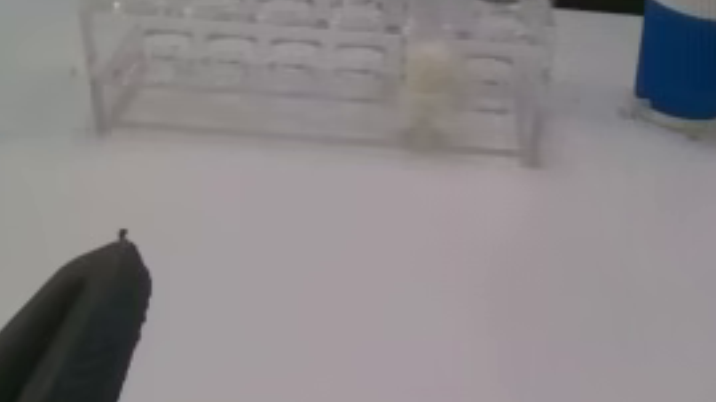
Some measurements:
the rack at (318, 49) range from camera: 0.474 meters
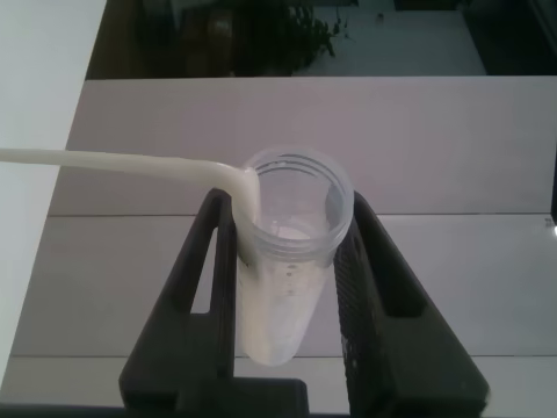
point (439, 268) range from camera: 1.112 meters
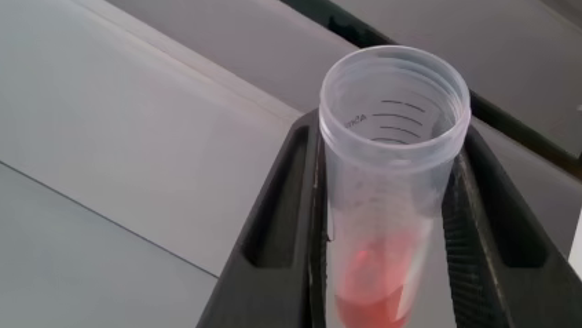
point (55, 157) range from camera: 0.960 meters
